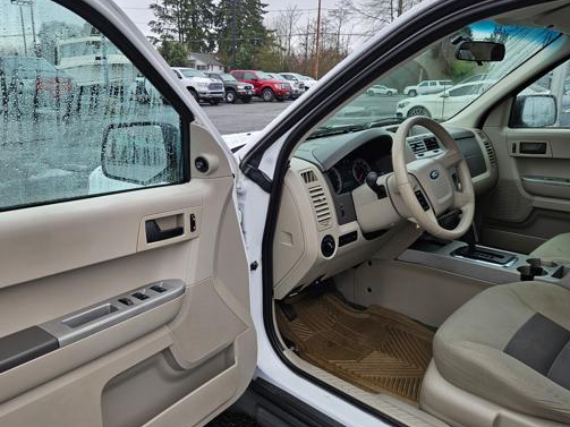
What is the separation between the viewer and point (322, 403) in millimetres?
1548

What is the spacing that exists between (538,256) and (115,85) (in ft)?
7.22

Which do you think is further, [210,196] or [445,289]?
[445,289]

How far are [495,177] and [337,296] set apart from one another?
1.50m

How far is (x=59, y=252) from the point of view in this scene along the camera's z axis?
1.09 m

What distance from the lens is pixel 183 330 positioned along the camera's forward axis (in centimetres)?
138

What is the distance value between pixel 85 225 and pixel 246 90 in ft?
69.9

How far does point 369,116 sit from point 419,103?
593 mm

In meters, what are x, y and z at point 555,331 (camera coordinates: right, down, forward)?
(0.94, 0.41, 1.70)

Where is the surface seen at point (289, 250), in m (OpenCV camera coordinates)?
(0.02, 0.15, 1.94)

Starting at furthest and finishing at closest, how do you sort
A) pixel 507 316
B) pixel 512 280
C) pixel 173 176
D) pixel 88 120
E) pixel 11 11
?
1. pixel 512 280
2. pixel 507 316
3. pixel 173 176
4. pixel 88 120
5. pixel 11 11

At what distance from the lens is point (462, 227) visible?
2159 millimetres

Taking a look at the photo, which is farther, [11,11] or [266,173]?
[266,173]

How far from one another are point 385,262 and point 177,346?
58.5 inches

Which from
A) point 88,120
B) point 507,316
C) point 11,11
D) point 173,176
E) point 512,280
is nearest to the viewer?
point 11,11

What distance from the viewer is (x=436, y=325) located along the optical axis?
96.1 inches

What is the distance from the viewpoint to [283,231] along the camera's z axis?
1.95m

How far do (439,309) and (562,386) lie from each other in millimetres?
958

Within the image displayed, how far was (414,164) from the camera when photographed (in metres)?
2.11

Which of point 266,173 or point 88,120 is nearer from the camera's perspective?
point 88,120

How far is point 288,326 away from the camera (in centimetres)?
231

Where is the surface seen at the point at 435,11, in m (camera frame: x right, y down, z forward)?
(0.39, -0.53, 1.26)

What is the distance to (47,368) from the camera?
1040 millimetres
